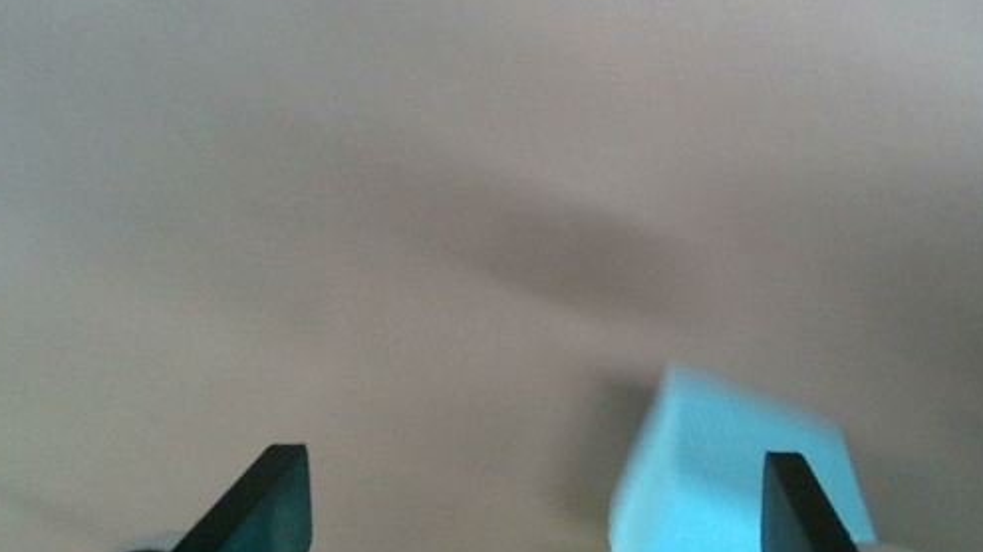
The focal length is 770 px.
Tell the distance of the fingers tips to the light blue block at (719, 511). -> About 2.1 in.
